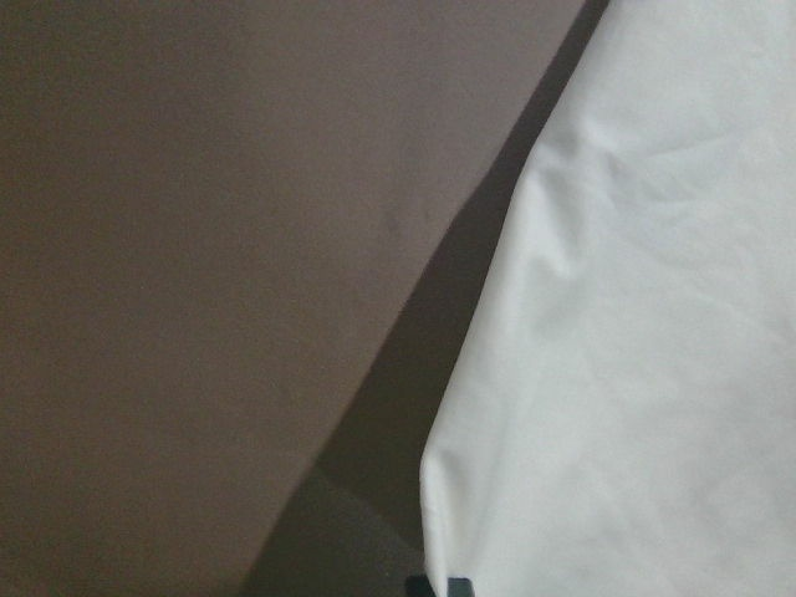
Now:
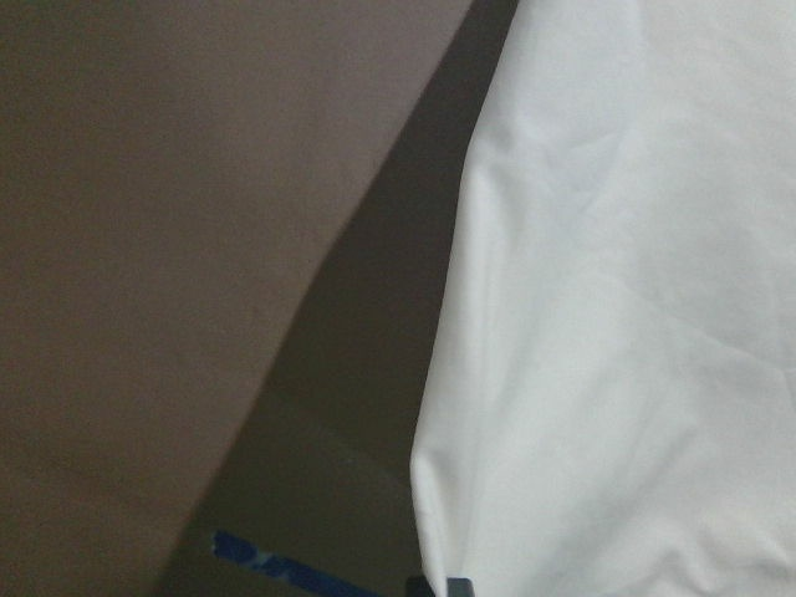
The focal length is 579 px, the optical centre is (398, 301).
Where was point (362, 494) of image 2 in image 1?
out of view
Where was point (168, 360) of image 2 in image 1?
[167, 476]
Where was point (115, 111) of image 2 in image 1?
[118, 181]
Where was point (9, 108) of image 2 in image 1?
out of view
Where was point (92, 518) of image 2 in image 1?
out of view
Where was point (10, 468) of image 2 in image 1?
out of view
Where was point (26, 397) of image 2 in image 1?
out of view
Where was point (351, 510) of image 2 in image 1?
out of view
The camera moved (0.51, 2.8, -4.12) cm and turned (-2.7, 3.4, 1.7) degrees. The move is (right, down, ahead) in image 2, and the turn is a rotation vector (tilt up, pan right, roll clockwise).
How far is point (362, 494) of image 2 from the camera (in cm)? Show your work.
Match in image 1: out of view, so can't triangulate
Depth by eye ≈ 24.5 cm
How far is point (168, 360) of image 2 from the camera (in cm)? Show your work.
Match in image 1: (167, 476)
Lens distortion: small
Without the rotation = (167, 476) rotated by (2.7, -3.4, -1.7) degrees = (135, 458)
Shift in y = 458 - 360 = 98 px
Pixels from centre = 458 - 301 = 157 px
Depth = (focal length × move down - pixels from centre × move ahead) / shift = (579 × 2.8 - 157 × (-4.12)) / 98 = (1621.2 - (-646.84)) / 98 = 2268.04 / 98 = 23.1 cm
